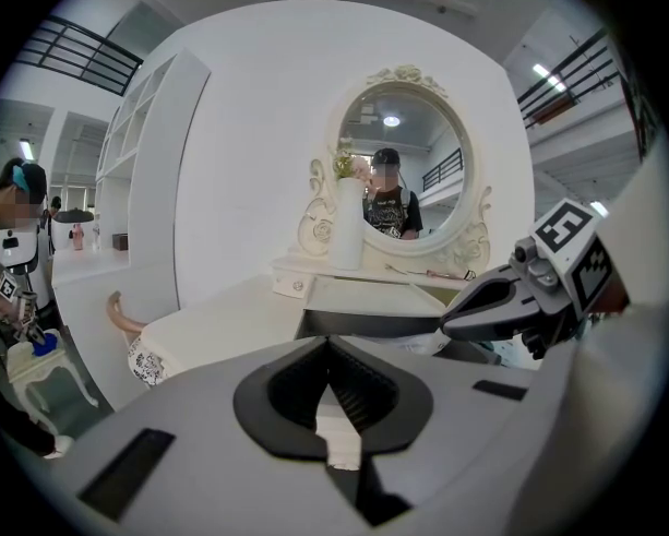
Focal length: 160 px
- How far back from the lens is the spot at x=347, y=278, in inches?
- 15.6 inches.
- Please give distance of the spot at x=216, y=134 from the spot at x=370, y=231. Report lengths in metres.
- 0.779 metres.
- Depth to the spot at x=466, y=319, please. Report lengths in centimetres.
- 14.0 centimetres.
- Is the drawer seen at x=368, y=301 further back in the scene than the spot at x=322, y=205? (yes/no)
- No.
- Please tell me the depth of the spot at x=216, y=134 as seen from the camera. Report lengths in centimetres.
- 48.9 centimetres.
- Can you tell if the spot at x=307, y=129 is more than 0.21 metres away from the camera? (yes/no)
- Yes.
